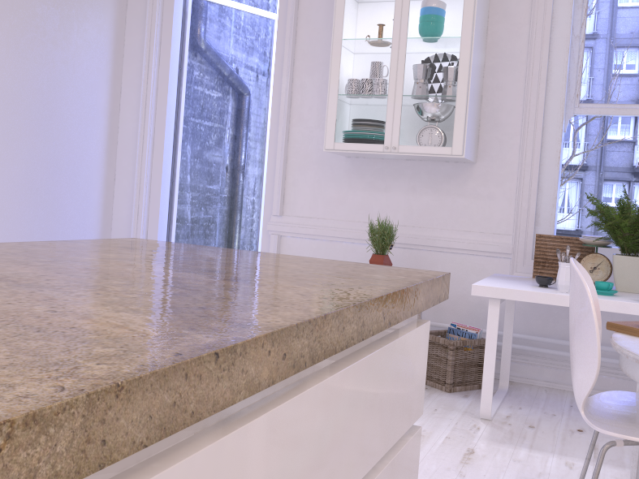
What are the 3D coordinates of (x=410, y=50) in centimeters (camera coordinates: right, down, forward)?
(51, -105, 400)

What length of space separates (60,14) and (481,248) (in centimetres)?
304

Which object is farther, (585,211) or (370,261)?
(585,211)

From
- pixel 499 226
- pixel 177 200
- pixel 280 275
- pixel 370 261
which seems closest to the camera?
pixel 280 275

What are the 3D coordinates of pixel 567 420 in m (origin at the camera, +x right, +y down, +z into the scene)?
(1.16, 0.85, 3.46)

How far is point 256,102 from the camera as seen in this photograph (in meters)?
5.79

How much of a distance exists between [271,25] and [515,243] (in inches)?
112

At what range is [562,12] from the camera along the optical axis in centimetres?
412

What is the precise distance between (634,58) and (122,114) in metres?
3.41

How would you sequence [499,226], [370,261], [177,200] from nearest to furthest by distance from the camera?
[370,261] < [499,226] < [177,200]

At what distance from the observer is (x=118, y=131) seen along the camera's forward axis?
205 inches

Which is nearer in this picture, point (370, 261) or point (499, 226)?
point (370, 261)

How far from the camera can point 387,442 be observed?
3.09 feet

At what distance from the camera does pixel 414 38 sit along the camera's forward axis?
157 inches

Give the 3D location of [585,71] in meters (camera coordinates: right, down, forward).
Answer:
(1.54, -0.97, 4.19)

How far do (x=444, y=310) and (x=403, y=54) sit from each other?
5.01ft

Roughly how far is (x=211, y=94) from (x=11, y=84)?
1625mm

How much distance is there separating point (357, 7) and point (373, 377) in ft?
11.8

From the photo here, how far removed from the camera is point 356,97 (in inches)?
162

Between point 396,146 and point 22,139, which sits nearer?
point 396,146

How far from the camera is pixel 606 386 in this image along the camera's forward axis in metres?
4.04

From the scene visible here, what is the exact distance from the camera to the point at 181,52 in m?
5.25

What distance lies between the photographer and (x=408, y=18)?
13.1 feet
